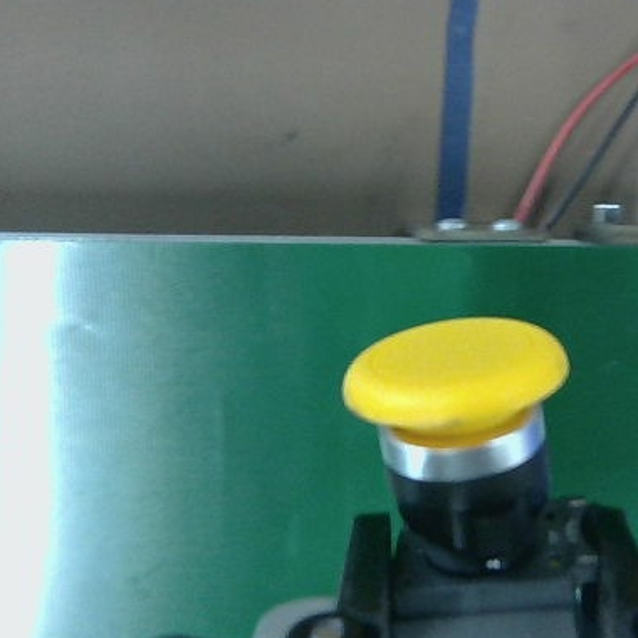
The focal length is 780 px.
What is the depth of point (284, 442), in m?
0.206
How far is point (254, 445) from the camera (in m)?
0.206
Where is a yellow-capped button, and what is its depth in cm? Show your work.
Position in the image: (452, 383)
Opposite edges: (345, 381), (563, 381)
Apparent size = 563 - 345 = 218 px
Real size ≈ 4.2 cm
Depth = focal length × real size / apparent size = 780 × 4.2 / 218 = 15.0 cm
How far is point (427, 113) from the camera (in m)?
0.267
